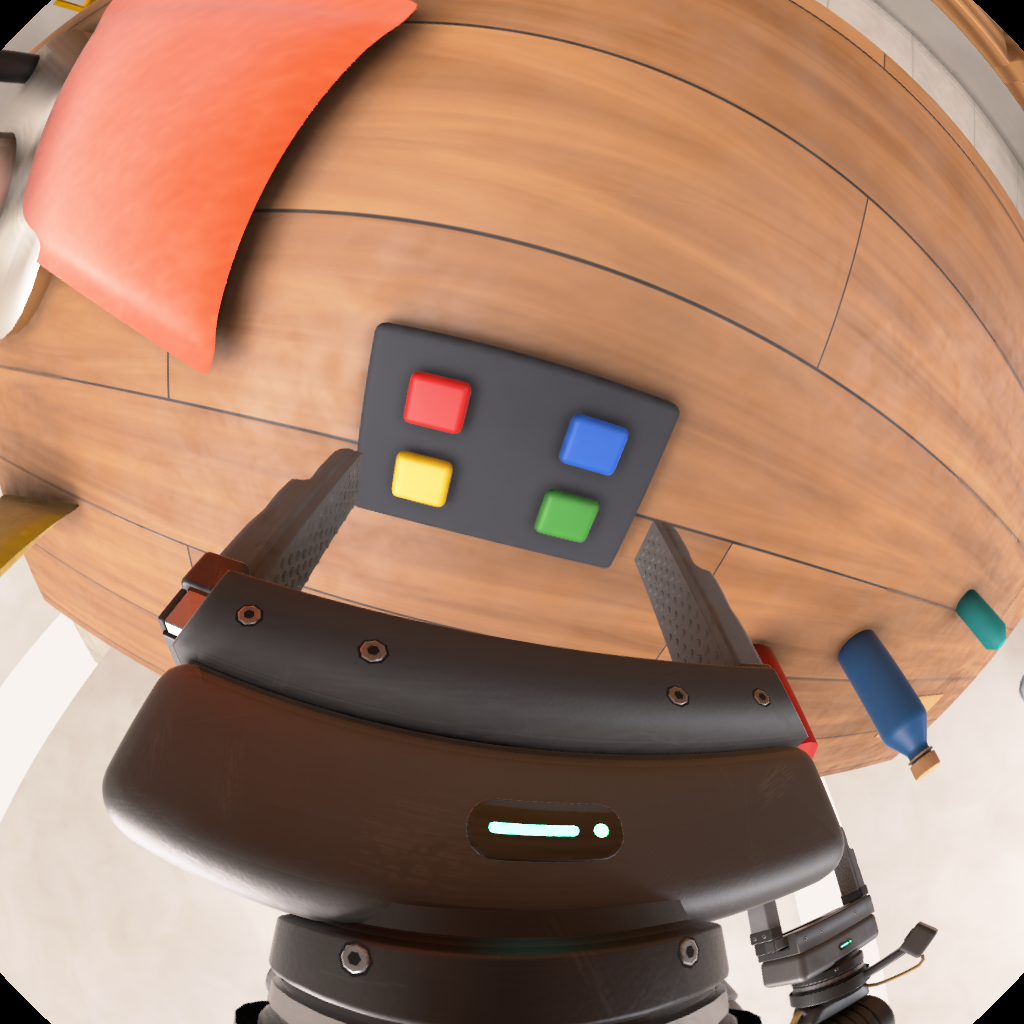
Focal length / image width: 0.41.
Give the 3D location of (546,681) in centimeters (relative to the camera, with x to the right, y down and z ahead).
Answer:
(0.5, 2.6, 6.0)

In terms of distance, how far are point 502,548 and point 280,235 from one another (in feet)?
0.84

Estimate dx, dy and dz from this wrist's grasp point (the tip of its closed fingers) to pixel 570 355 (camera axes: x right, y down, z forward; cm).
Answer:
(3.5, -8.7, 6.9)

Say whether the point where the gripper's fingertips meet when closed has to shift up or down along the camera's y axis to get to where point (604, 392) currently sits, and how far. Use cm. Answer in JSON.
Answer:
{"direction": "up", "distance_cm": 6.4}

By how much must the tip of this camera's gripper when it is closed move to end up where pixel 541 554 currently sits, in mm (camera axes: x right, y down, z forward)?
(22, 31, 136)

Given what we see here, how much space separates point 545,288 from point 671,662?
0.20 m

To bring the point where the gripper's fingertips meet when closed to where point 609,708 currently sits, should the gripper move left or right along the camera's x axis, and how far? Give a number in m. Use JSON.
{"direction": "right", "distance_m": 0.017}

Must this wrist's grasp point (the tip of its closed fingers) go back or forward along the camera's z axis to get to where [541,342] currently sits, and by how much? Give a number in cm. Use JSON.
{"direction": "forward", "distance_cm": 6.6}

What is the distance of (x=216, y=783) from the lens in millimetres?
31

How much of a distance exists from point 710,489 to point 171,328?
1.233 feet

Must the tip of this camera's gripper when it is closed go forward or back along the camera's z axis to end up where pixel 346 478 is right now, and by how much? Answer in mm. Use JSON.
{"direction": "back", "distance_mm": 25}

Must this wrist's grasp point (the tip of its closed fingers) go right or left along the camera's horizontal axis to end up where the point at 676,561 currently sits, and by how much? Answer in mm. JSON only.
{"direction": "right", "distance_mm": 57}

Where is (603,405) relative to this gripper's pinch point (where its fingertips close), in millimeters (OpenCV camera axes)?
(52, -58, 68)

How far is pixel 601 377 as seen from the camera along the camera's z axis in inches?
8.72

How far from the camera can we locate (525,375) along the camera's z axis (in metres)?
0.21

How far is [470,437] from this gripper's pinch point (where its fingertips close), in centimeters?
9.3

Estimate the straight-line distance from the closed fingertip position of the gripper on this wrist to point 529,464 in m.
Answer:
0.09

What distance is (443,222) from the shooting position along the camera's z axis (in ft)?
0.61

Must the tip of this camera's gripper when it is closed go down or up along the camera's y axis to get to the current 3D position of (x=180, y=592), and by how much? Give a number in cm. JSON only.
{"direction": "down", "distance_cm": 1.7}

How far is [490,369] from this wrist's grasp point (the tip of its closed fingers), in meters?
0.10
